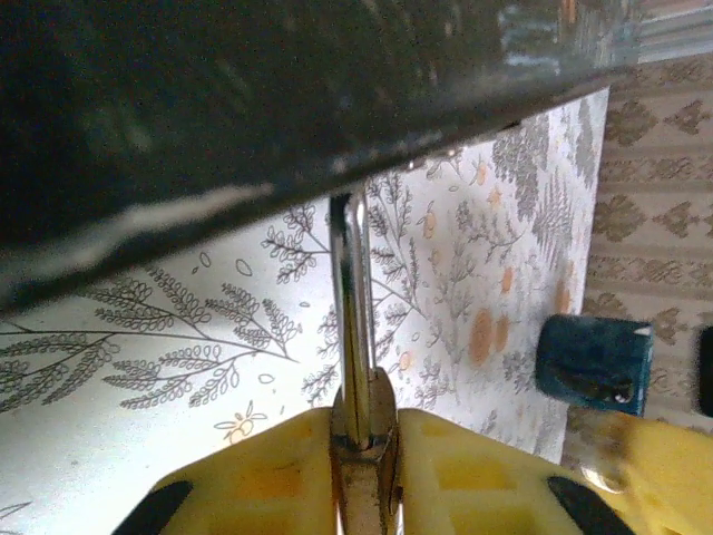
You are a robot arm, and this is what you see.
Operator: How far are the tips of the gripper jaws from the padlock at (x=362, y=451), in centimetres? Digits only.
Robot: 1.9
